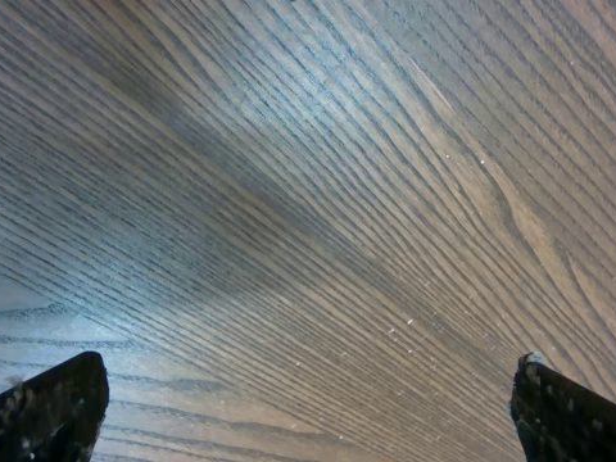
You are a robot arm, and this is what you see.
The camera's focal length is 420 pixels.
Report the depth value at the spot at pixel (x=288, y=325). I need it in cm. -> Roughly 19.7 centimetres.
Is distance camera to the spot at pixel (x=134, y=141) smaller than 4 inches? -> No
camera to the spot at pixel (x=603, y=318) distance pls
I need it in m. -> Estimated at 0.260 metres.
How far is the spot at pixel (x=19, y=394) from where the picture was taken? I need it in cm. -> 7.1 centimetres, roughly.
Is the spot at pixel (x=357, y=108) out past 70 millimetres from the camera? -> Yes
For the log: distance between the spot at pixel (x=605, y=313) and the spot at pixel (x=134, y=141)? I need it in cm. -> approx 28.6 centimetres
